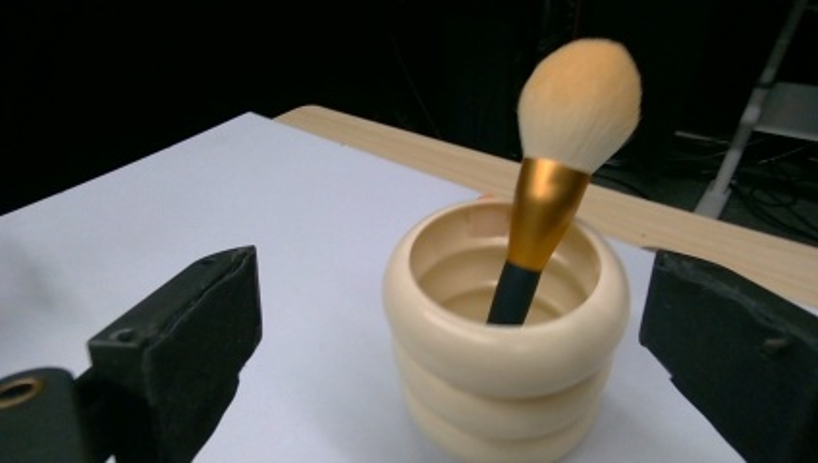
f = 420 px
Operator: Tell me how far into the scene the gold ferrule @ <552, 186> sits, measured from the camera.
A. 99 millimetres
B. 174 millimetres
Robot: B. 174 millimetres
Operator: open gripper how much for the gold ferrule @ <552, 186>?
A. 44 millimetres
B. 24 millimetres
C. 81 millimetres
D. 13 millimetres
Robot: B. 24 millimetres
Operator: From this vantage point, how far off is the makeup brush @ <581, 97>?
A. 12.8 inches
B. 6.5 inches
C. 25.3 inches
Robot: B. 6.5 inches
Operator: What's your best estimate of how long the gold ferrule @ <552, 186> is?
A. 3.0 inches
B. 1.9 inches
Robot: B. 1.9 inches
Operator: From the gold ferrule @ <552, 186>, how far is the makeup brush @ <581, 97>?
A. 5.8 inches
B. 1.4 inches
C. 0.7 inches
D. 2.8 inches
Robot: B. 1.4 inches
